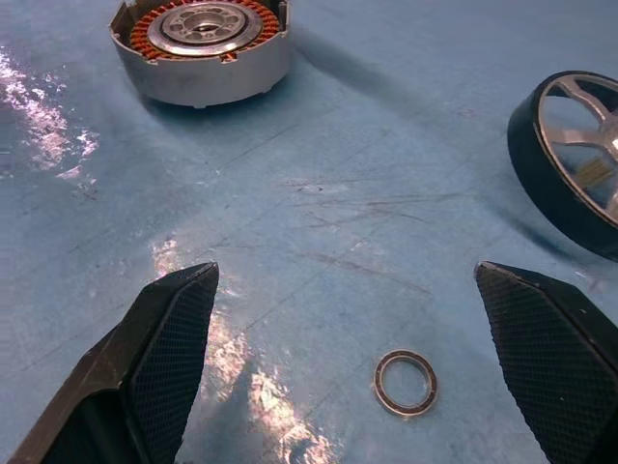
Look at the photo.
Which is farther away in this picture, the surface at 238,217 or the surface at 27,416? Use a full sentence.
Depth comparison of the surface at 238,217 and the surface at 27,416: the farther is the surface at 238,217.

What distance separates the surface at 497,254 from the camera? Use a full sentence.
The surface at 497,254 sits 6.2 inches from the camera.

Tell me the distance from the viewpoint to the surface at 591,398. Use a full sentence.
From the viewpoint of this photo, the surface at 591,398 is 2.4 inches away.

